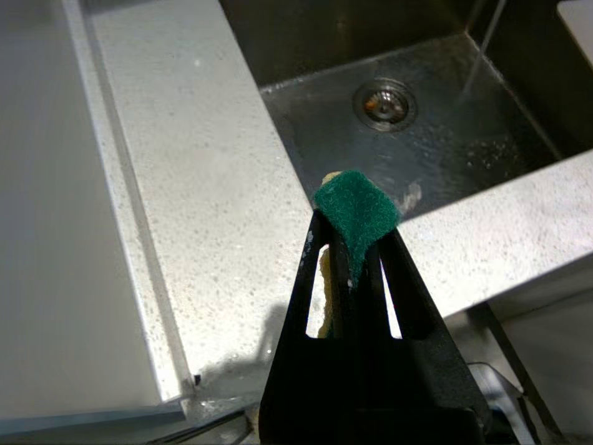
To grasp the drain, the gripper must open about 11.9 cm.
